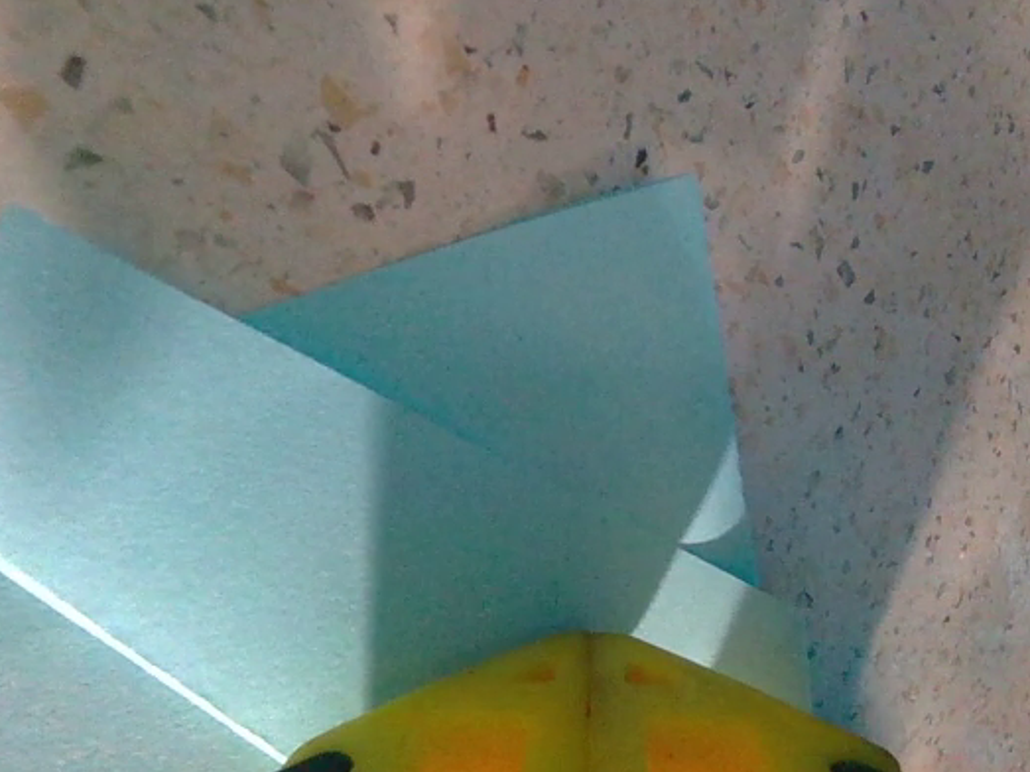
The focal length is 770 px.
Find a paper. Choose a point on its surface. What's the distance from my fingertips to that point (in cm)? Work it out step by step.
Where the fingertips would meet: at (587, 678), depth ≈ 9.3 cm
Paper: at (312, 554), depth ≈ 7.0 cm
Forward = object depth - fingertip depth = 7.0 - 9.3 = -2.3 cm
Right of the fingertips ≈ -2.5 cm
Down from the fingertips ≈ -2.0 cm
Straight-line distance = sqrt(forward^2 + right^2 + down^2) = sqrt((-2.3)^2 + (-2.5)^2 + (-2.0)^2) = 3.9 cm
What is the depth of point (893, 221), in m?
0.124
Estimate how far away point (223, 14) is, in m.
0.062
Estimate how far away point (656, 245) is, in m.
0.092
